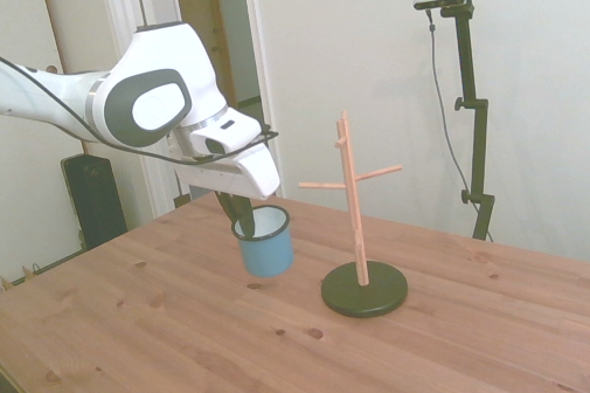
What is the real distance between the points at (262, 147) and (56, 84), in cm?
27.3
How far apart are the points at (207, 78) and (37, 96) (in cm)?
20.5
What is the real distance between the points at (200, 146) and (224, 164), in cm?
4.7
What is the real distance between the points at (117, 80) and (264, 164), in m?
0.21
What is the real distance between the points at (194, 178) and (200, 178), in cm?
1.6
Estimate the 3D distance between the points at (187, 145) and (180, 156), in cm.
8.7
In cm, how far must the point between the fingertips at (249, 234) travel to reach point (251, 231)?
1.4
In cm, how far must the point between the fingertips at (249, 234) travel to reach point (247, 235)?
1.7
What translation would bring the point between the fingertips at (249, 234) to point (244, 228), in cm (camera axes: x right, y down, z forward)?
-0.5, -1.4, -2.4
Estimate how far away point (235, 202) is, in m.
0.70
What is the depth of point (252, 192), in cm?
63.8
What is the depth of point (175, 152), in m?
0.71
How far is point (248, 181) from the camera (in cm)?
63.2
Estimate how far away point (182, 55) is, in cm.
58.5
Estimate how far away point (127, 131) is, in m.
0.53
